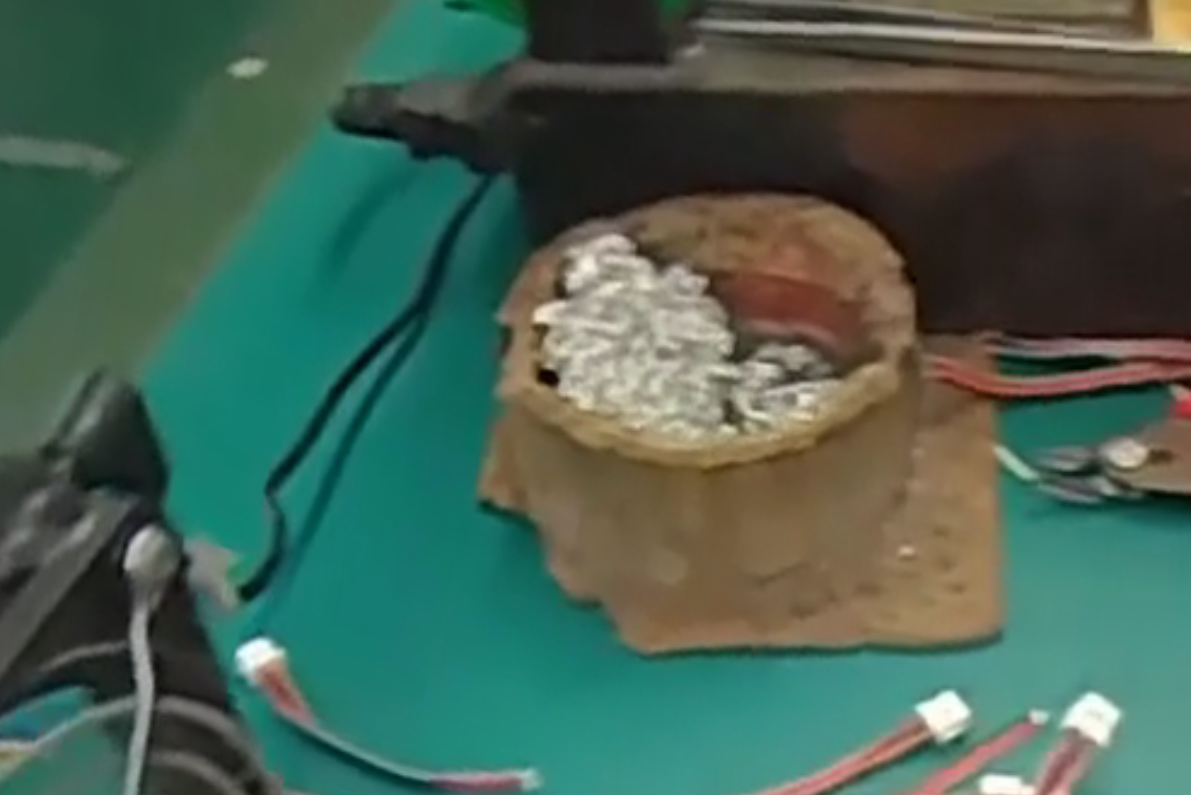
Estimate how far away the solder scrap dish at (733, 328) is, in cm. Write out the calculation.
Edge pixels: (502, 328), (917, 328)
Physical size ≈ 8.7 cm
Size in pixels = 917 - 502 = 415 px
Focal length ≈ 1860 px
Distance = focal length × physical size / size in pixels = 1860 × 8.7 / 415 = 39.0 cm
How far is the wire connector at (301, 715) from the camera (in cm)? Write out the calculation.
Edge pixels: (236, 650), (523, 794)
Physical size ≈ 6.1 cm
Size in pixels = √((523 - 236)² + (794 - 650)²) = 321 px
Distance = focal length × physical size / size in pixels = 1860 × 6.1 / 321 = 35.3 cm
